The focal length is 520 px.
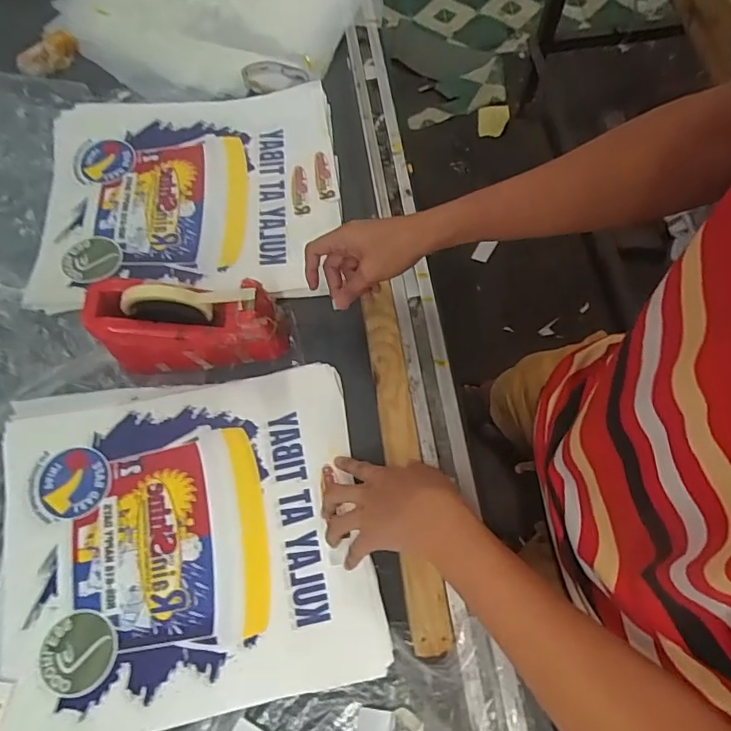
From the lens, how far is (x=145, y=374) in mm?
627

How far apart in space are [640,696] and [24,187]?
0.92m

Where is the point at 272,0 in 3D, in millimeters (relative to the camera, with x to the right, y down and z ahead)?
(-153, -600, 846)

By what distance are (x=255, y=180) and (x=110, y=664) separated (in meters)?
0.59

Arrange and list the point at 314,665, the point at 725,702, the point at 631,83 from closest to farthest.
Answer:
the point at 725,702 → the point at 314,665 → the point at 631,83

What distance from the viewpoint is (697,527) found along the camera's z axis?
1.041 ft

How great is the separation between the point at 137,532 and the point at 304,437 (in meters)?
0.20

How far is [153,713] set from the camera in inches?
19.05

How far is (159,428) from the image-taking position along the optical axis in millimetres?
587

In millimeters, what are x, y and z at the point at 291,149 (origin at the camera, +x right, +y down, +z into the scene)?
(-105, -304, 727)

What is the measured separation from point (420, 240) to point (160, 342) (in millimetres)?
305

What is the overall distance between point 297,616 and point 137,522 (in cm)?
19.9

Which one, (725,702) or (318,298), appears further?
(318,298)

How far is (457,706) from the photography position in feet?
1.52

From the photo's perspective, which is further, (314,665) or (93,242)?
(93,242)

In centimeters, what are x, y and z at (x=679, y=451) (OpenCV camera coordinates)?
(19.7, 5.4, 32.4)

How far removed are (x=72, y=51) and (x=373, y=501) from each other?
908 millimetres

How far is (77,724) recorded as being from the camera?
18.94 inches

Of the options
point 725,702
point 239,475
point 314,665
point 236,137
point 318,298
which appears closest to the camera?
point 725,702

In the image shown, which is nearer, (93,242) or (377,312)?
(377,312)

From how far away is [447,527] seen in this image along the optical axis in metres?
0.39

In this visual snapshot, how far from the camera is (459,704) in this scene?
1.519 ft

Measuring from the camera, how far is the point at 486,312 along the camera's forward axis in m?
1.57
